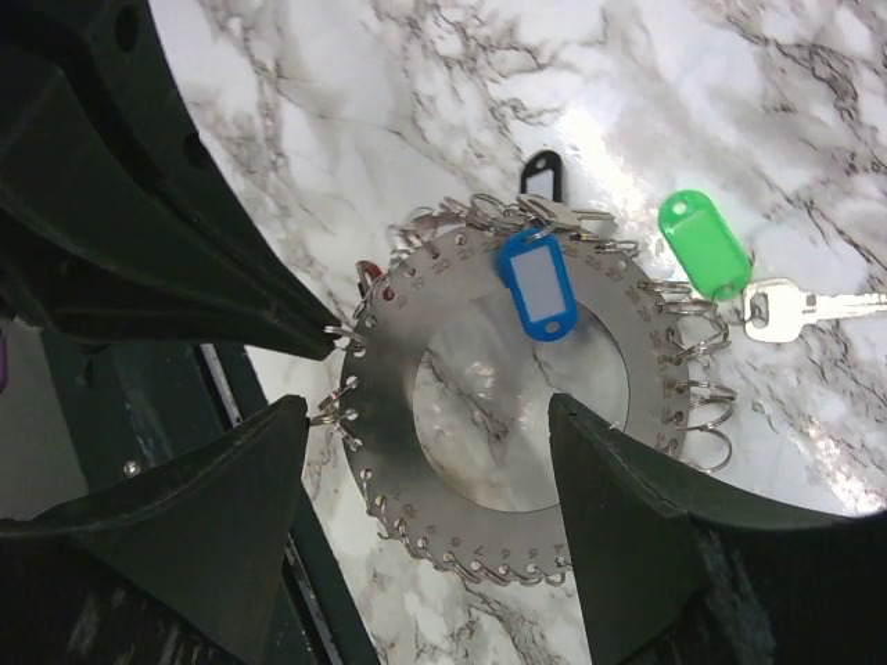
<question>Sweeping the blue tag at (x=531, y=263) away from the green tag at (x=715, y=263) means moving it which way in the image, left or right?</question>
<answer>left</answer>
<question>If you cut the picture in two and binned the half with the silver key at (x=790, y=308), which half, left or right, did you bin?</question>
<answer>right</answer>
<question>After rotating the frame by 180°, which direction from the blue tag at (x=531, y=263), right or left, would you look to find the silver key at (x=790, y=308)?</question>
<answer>left</answer>
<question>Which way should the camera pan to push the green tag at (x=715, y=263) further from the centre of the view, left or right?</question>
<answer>left</answer>
